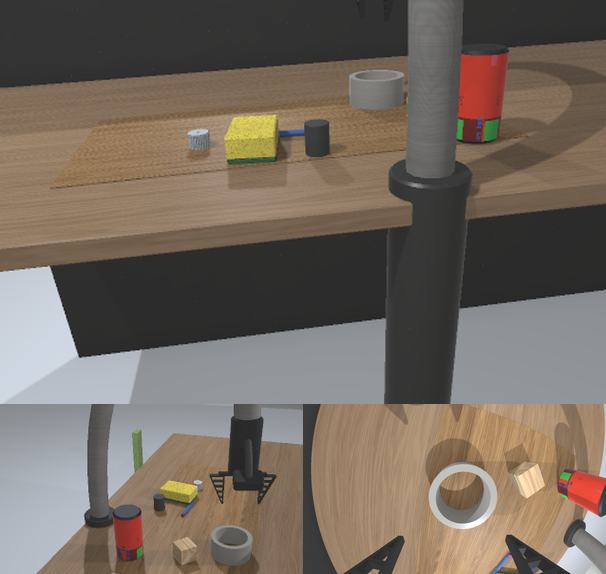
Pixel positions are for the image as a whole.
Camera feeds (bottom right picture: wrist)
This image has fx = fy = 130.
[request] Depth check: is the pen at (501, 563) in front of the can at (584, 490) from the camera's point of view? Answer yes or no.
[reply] No
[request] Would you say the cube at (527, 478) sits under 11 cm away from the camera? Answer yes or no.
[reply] No
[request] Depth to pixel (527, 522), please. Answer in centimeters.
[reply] Approx. 23.9 cm
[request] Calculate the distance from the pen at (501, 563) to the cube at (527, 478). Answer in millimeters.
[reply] Approx. 216 mm
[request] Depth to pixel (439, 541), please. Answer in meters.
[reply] Approx. 0.249 m
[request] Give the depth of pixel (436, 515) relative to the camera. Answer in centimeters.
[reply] Approx. 18.0 cm
